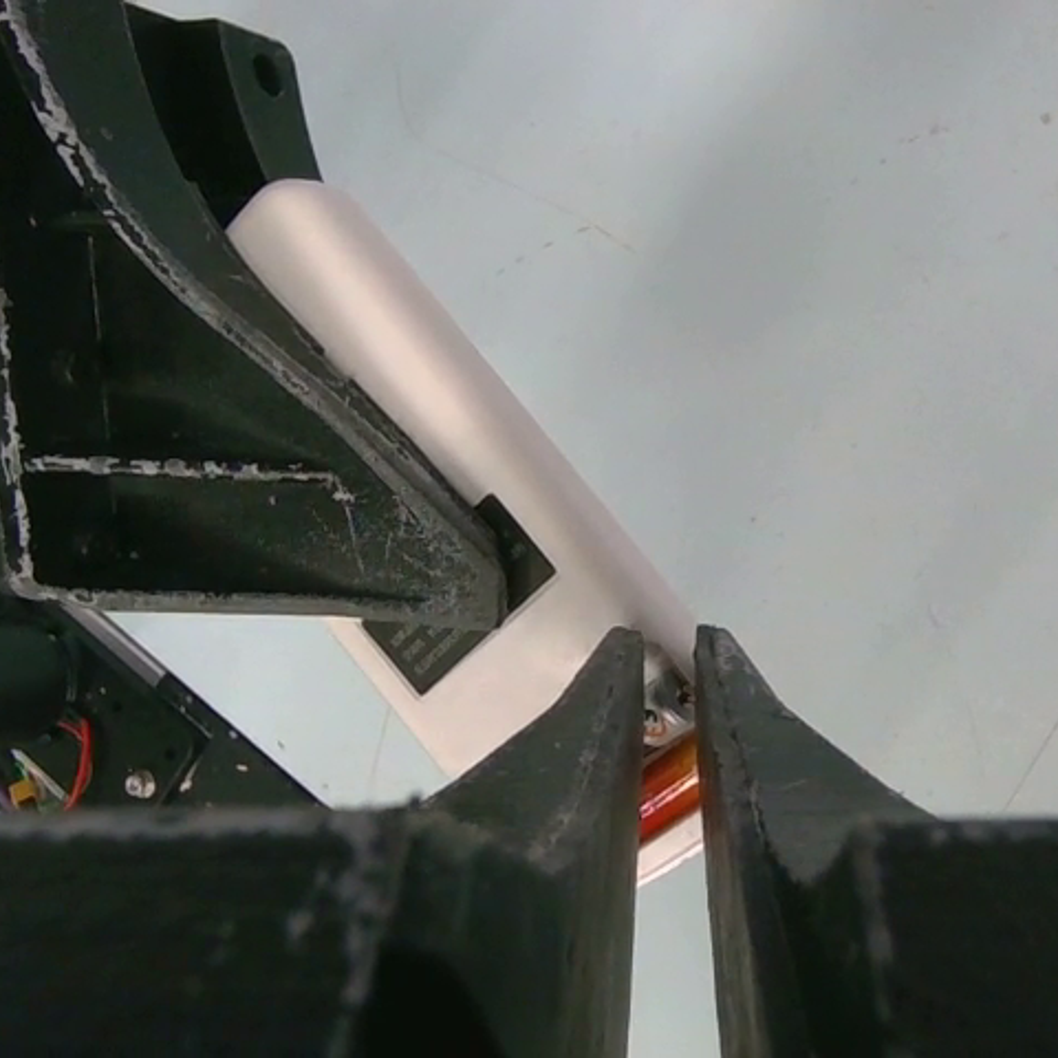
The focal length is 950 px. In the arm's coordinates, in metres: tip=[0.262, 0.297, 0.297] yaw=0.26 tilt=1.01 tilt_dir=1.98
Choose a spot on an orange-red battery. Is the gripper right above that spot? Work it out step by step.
Orange-red battery: at (673, 781)
Spot straight below the gripper: (821, 640)
Offset right in the picture ≈ -0.002 m
Offset up in the picture ≈ -0.022 m
Picture right, in the arm's axes = (cos(yaw), sin(yaw)) = (cos(0.26), sin(0.26)) = (0.966, 0.257)
Picture up, in the arm's axes = (-sin(yaw), cos(yaw)) = (-0.257, 0.966)
Move = offset right × picture right + offset up × picture up = -0.002 × (0.966, 0.257) + (-0.022) × (-0.257, 0.966) = (0.004, -0.022) m
Goal = tip + move = (0.262, 0.297) + (0.004, -0.022) = (0.266, 0.275) m
Length of the move = √(0.004² + (-0.022)²) = 0.022 m
Lined up (within 0.02 m)? 0.022 ≥ 0.02, so no
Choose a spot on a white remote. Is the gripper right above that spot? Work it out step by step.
White remote: at (457, 474)
Spot straight below the gripper: (821, 640)
Offset right in the picture ≈ -0.033 m
Offset up in the picture ≈ 0.027 m
Picture right, in the arm's axes = (cos(yaw), sin(yaw)) = (cos(0.26), sin(0.26)) = (0.966, 0.257)
Picture up, in the arm's axes = (-sin(yaw), cos(yaw)) = (-0.257, 0.966)
Move = offset right × picture right + offset up × picture up = -0.033 × (0.966, 0.257) + 0.027 × (-0.257, 0.966) = (-0.039, 0.018) m
Goal = tip + move = (0.262, 0.297) + (-0.039, 0.018) = (0.223, 0.315) m
Length of the move = √((-0.039)² + 0.018²) = 0.043 m
Lined up (within 0.02 m)? 0.043 ≥ 0.02, so no
